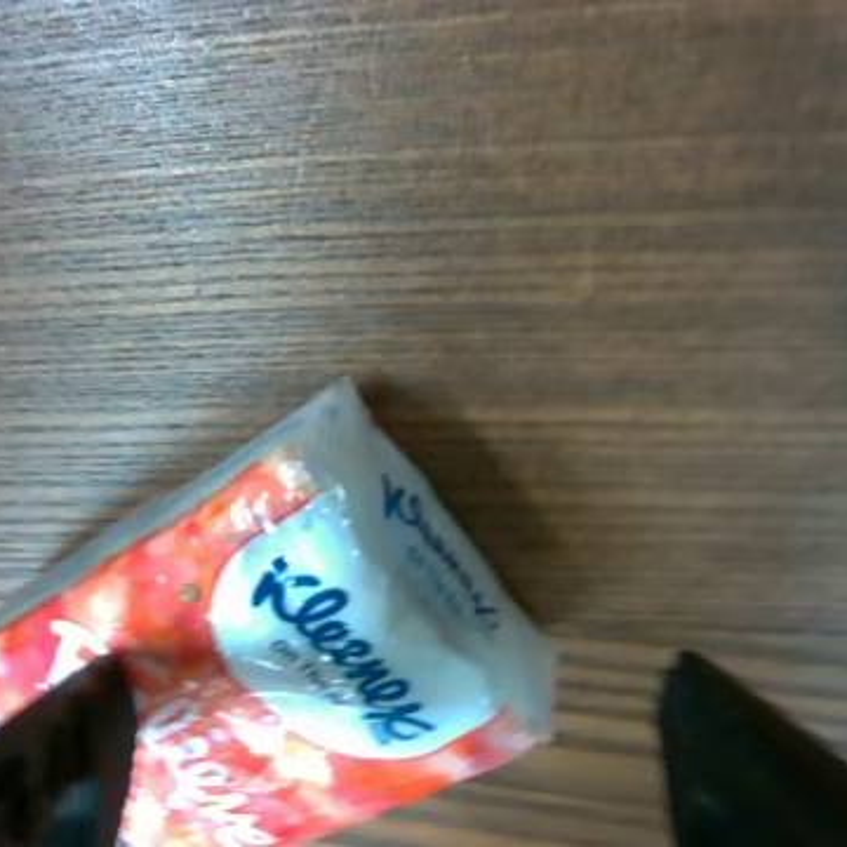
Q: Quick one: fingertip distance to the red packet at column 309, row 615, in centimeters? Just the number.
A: 1.7
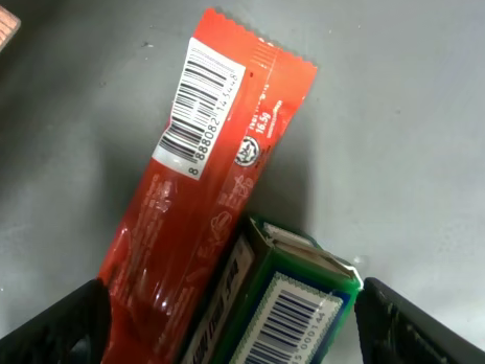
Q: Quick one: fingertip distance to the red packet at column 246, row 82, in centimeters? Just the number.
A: 6.1
